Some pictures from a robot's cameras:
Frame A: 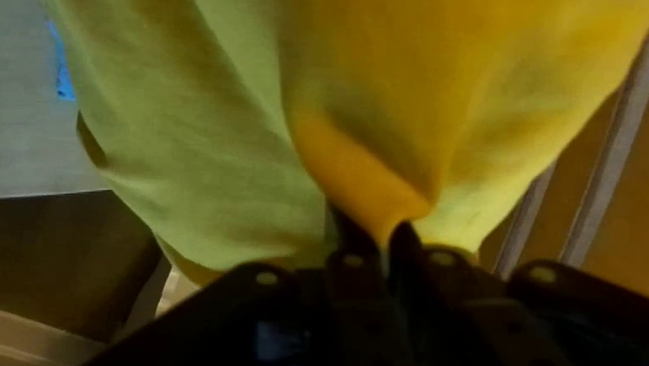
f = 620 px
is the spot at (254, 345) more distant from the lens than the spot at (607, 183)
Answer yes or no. No
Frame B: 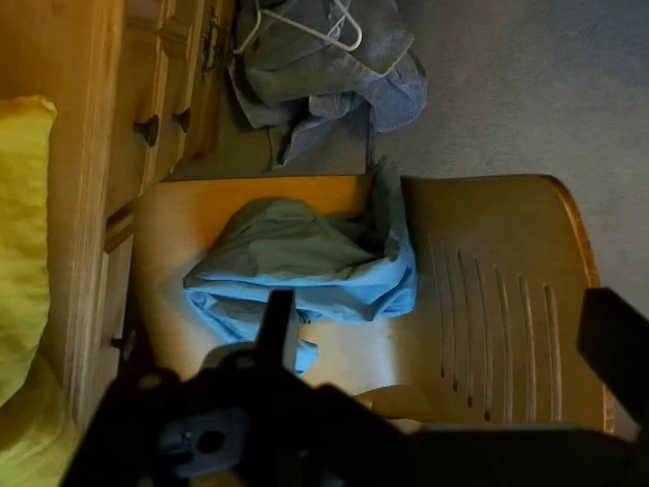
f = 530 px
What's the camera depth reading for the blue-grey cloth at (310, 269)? Around 68.4 centimeters
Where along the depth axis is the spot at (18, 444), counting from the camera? Around 36.7 centimeters
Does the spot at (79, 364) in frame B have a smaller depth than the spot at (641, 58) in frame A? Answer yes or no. No
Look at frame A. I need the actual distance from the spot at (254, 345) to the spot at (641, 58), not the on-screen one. Around 27.3 centimeters
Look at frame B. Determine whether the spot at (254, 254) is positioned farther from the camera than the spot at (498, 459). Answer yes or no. Yes
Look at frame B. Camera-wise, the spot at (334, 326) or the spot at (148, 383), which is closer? The spot at (148, 383)
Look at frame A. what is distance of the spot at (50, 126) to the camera Around 59.7 centimeters
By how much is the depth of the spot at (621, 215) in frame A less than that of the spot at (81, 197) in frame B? 8.0 centimeters
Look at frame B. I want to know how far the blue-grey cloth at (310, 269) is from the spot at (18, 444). Around 38.3 centimeters
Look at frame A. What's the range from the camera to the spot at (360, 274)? Around 12.5 centimeters
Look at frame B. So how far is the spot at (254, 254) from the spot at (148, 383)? Around 57.5 centimeters
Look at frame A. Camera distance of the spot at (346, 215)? Around 15.2 centimeters
